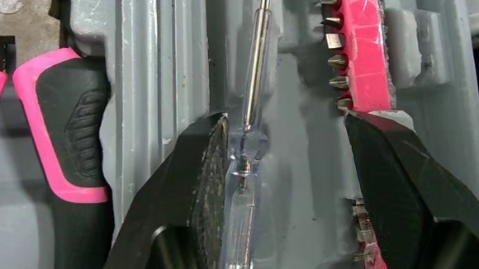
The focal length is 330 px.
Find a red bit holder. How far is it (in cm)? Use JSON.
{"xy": [357, 8], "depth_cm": 11.6}
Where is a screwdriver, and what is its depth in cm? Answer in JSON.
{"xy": [248, 139], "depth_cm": 11.3}
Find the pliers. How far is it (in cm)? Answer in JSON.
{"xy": [61, 87], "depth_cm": 8.6}
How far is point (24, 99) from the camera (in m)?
0.082
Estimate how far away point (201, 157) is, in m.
0.087
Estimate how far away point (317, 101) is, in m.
0.115
